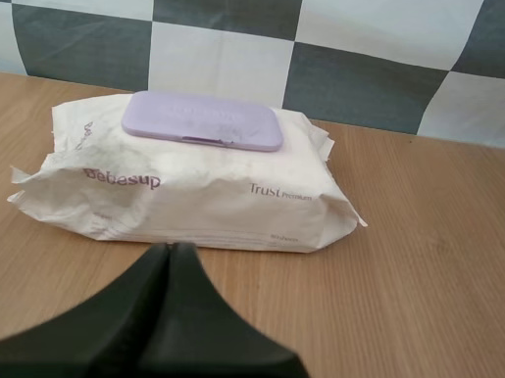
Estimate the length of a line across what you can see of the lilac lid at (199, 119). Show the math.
Physical size ≈ 11.0 cm
Edges: (125, 110), (281, 130)
Size in the image = √((281 − 125)² + (130 − 110)²) = 157 px
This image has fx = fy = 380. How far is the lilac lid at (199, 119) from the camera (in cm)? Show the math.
Distance = focal length × physical size / size in the image = 380 × 11.0 / 157 = 26.6 cm
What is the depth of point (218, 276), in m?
0.26
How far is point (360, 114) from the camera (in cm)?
43.0
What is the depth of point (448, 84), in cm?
39.0
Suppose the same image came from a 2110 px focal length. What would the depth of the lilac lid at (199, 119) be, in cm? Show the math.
Distance = focal length × physical size / size in the image = 2110 × 11.0 / 157 = 147.8 cm
